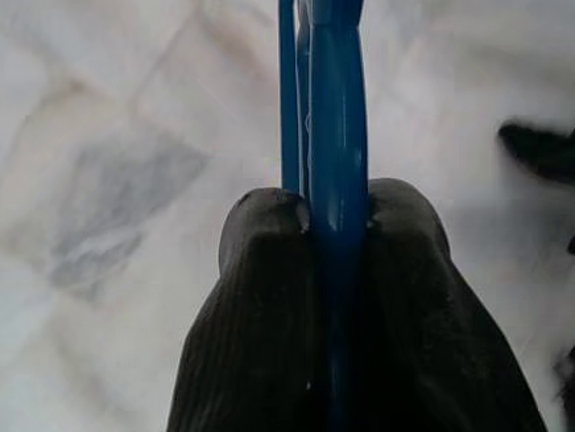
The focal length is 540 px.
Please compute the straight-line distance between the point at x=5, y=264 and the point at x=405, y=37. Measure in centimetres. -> Approx. 58.9 centimetres.
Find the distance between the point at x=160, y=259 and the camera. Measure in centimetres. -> Approx. 67.6 centimetres.
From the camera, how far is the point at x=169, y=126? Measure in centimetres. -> Approx. 68.4 centimetres.
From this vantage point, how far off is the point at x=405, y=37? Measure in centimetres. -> Approx. 66.7 centimetres.
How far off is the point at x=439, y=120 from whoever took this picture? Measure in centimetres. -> Approx. 65.8 centimetres.
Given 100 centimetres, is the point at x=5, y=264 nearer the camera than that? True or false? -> True.
